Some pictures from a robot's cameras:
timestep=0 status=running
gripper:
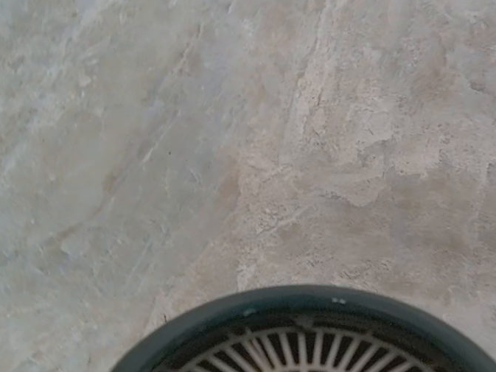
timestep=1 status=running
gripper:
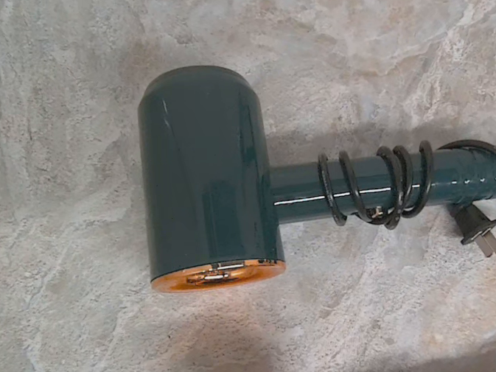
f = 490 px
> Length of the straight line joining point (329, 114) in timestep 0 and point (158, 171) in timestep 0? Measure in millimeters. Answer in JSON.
{"estimate_mm": 116}
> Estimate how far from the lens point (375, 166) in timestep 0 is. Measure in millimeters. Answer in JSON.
{"estimate_mm": 314}
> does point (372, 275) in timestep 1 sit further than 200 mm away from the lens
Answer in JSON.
{"estimate": true}
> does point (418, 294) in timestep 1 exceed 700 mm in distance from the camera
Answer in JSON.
{"estimate": false}
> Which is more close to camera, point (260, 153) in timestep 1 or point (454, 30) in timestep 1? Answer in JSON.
{"estimate": "point (260, 153) in timestep 1"}
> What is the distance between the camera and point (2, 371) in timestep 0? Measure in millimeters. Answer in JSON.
{"estimate_mm": 283}
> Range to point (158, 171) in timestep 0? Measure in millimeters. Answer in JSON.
{"estimate_mm": 322}
